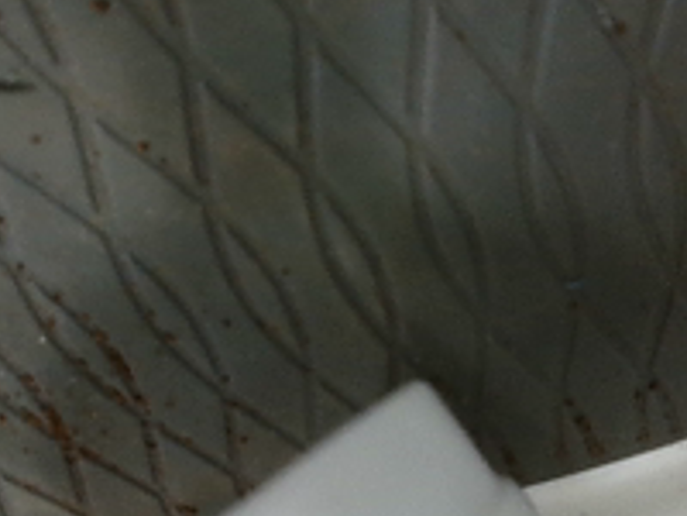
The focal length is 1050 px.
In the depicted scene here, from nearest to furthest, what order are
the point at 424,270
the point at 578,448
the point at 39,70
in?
the point at 39,70 < the point at 424,270 < the point at 578,448

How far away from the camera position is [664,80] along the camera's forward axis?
0.092 m

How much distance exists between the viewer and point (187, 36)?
83 millimetres

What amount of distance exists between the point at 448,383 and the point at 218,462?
0.030m

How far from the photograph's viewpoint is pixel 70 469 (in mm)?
124

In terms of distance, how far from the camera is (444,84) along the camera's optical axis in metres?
0.090

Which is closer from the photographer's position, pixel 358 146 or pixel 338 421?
pixel 358 146

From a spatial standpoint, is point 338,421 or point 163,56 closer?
point 163,56

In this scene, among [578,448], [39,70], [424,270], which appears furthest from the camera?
[578,448]

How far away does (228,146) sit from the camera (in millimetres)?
92

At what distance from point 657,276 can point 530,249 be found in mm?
15

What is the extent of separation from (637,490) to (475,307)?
0.039m

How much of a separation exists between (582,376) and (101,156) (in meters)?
0.060

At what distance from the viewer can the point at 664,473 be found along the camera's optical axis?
0.131 m

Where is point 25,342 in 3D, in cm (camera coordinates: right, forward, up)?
(-3.3, 10.8, -0.9)

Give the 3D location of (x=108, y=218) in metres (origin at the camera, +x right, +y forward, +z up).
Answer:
(-0.022, 0.097, 0.004)

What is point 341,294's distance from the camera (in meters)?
0.107

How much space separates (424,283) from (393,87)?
0.025m

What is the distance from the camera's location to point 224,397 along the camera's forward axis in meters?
0.117

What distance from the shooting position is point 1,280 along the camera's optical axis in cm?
10.1

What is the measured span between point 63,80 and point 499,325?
53mm

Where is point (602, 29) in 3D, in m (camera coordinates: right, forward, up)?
(0.021, 0.087, 0.019)

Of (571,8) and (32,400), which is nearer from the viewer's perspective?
(571,8)
